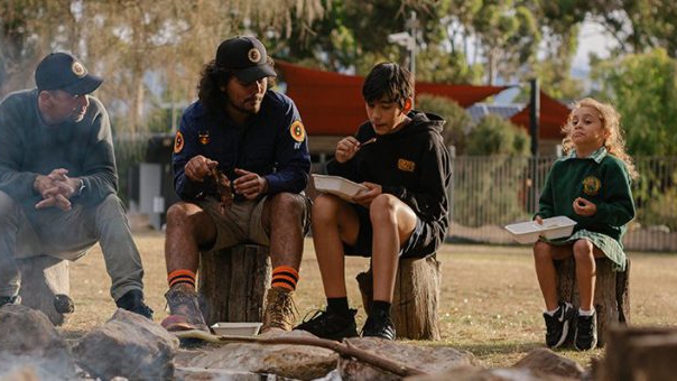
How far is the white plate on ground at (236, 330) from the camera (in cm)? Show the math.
Edge pixels: (210, 328), (260, 329)
Real size ≈ 17.4 cm
Apparent size = sqrt((260 - 210)^2 + (329 - 328)^2) = 50 px
Focal length ≈ 1320 px
Depth = focal length * real size / apparent size = 1320 * 17.4 / 50 = 459.4 cm
